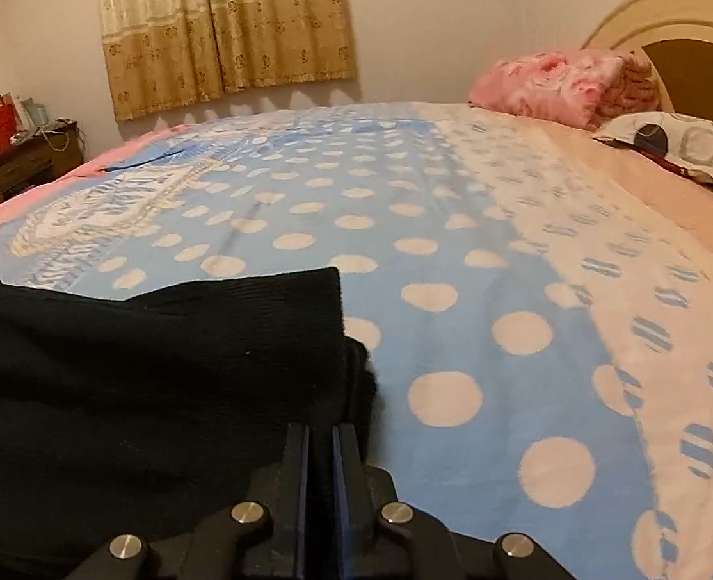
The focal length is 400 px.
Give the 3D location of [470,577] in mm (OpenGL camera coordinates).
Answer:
(23, -53, -58)

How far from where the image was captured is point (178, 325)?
140 mm

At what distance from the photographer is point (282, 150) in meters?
0.607

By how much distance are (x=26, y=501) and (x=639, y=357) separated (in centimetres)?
28.7

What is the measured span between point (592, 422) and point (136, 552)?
0.170 meters

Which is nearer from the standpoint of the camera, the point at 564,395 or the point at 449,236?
the point at 564,395

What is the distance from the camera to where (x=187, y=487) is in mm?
113

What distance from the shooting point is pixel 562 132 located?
2.298 ft

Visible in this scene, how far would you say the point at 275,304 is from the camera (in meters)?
0.146

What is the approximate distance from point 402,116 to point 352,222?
2.340ft

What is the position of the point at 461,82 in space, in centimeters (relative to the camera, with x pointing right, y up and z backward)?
(62.4, 119.6, -199.0)

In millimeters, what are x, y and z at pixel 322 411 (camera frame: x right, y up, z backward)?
(-12, -43, -134)

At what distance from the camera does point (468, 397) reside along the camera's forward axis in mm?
160

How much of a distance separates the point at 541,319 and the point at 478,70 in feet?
7.394

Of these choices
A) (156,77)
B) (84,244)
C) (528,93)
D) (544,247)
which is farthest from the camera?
(156,77)

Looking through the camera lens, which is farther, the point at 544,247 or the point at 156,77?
the point at 156,77

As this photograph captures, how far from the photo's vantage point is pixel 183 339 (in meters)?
0.138

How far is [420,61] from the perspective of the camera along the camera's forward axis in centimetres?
194.0

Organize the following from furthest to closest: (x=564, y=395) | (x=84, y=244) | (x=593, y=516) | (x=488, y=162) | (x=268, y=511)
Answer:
(x=488, y=162)
(x=84, y=244)
(x=564, y=395)
(x=593, y=516)
(x=268, y=511)

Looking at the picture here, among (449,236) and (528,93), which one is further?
(528,93)

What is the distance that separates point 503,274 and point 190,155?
0.663 metres

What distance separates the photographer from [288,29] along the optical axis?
1.801 meters

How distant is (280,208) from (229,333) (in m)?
0.239
